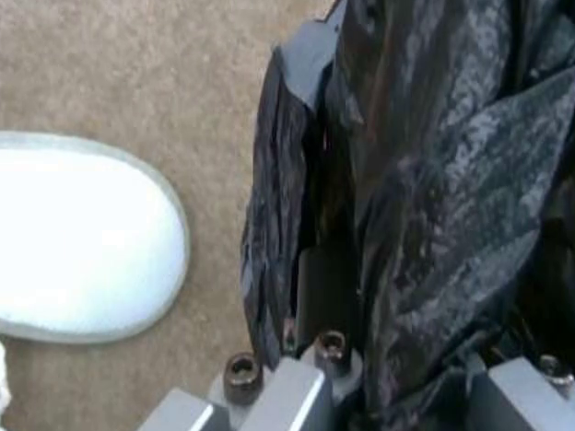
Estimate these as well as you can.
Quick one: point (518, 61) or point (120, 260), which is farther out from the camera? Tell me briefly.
Farther: point (120, 260)
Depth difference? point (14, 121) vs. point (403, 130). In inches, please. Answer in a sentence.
It's 10.4 in deeper.
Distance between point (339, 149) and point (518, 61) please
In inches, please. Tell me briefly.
~2.1 in
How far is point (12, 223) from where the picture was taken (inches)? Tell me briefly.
Around 12.3 in.
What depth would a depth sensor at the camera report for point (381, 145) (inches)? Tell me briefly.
4.2 in, roughly.
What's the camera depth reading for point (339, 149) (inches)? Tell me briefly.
About 5.3 in.
